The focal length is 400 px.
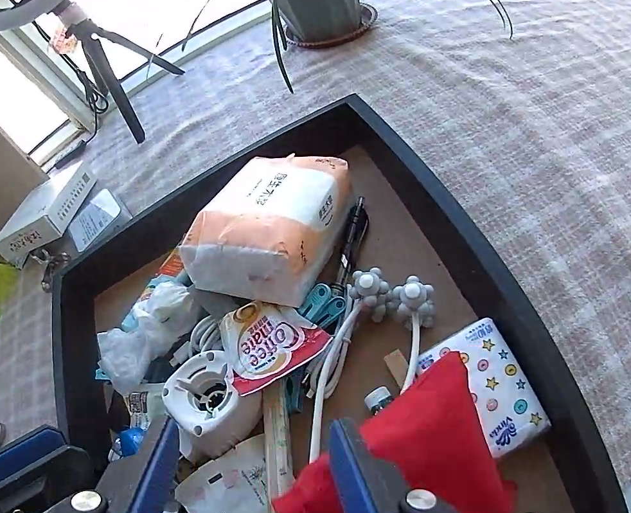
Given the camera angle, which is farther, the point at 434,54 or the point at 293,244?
the point at 434,54

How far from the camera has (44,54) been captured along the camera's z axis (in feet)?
1.411

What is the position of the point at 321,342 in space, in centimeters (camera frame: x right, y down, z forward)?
(0.4, 4.8, 22.2)

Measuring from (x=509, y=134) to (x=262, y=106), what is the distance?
25.7 centimetres

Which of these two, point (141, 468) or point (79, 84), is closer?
point (141, 468)

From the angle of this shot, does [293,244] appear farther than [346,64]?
No

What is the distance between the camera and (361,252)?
0.284 metres

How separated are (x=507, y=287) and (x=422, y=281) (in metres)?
0.072

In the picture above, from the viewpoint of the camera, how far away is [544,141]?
0.291 metres

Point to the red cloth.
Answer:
[419, 454]

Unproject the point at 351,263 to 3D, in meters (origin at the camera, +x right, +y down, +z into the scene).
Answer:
(0.025, 0.004, 0.275)

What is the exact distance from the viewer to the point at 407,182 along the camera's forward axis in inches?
10.53

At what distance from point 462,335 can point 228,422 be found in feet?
0.453

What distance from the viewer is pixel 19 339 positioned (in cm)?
35.8

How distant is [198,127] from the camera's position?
43.6cm

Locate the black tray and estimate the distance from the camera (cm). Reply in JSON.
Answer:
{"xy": [491, 260], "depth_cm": 20.6}

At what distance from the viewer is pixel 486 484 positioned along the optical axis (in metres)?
0.138

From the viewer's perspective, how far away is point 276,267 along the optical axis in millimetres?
219

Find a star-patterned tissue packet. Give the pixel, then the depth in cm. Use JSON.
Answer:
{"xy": [502, 389], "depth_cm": 18.5}

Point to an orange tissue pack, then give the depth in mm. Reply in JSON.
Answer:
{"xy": [271, 229], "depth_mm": 223}

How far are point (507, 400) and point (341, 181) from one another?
169 mm
